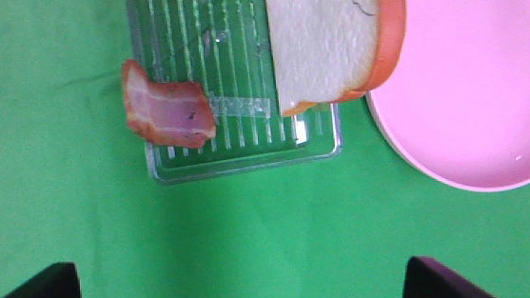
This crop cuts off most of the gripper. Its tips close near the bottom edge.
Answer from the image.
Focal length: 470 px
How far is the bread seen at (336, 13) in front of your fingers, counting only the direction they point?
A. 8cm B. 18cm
B
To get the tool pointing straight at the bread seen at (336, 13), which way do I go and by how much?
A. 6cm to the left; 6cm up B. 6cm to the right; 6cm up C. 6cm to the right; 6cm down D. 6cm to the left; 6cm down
B
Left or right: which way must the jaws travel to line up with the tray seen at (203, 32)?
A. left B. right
A
